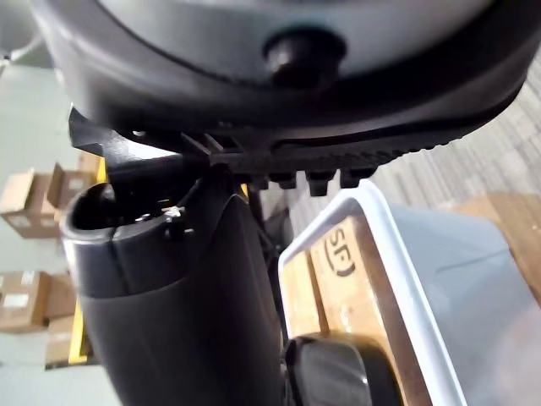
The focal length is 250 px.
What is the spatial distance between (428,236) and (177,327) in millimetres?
371

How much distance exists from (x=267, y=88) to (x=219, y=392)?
0.09m

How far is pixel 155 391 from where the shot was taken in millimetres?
71

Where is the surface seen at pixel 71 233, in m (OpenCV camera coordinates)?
(-0.048, 0.006, 0.061)

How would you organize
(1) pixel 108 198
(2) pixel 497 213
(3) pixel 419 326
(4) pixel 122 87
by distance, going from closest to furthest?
(4) pixel 122 87, (1) pixel 108 198, (3) pixel 419 326, (2) pixel 497 213

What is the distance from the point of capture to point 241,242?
0.08 meters

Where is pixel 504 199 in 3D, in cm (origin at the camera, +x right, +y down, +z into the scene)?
(45.6, -1.5, 51.0)

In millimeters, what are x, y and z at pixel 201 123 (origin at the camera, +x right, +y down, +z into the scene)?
(-16, -18, 55)

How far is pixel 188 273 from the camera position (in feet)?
0.21

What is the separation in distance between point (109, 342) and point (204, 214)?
0.133 feet

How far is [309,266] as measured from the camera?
17.95 inches

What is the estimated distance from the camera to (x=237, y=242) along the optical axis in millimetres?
79

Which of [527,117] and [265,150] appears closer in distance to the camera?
[265,150]

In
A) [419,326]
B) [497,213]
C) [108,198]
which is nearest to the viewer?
[108,198]

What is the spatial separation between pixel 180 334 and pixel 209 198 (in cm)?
3.6

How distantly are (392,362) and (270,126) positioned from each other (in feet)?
1.22

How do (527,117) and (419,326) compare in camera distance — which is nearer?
(419,326)

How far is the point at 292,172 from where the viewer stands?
0.299 ft

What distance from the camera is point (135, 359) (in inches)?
2.66

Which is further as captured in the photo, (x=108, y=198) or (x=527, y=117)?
(x=527, y=117)

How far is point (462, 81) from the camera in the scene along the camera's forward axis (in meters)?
0.05

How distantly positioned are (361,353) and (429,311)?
3.90 inches

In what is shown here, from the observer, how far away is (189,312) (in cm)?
6.6
